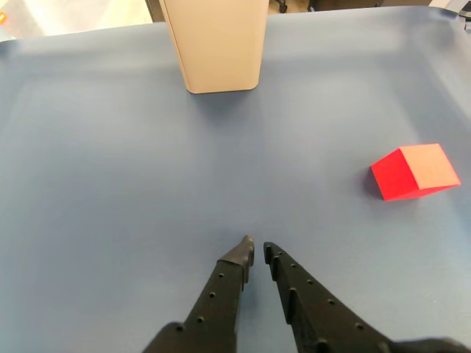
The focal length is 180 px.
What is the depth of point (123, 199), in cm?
15.1
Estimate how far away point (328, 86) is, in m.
0.18
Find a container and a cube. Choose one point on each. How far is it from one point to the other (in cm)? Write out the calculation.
Container: at (217, 43), depth: about 14.4 cm
Cube: at (413, 170), depth: about 11.6 cm
Offset across the image: about 16.5 cm
Depth offset = 14.4 - 11.6 = 2.8 cm
Distance = sqrt(offset across the image^2 + depth offset^2) = sqrt(16.5^2 + 2.8^2) = 16.7 cm
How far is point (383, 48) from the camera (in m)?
0.20
